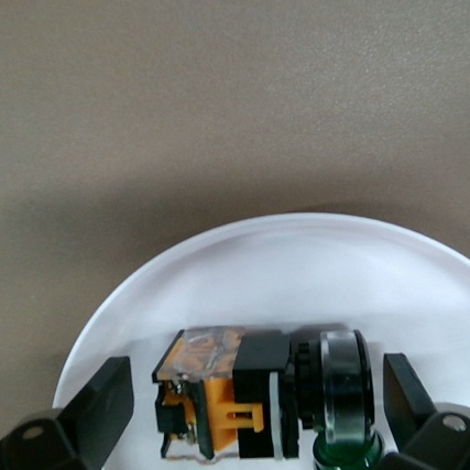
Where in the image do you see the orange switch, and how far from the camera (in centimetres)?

(233, 393), 12.9 cm

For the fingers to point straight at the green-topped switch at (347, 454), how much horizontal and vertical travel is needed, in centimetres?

right 3.2 cm and down 2.3 cm

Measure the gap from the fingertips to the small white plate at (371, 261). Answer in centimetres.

6.0 cm

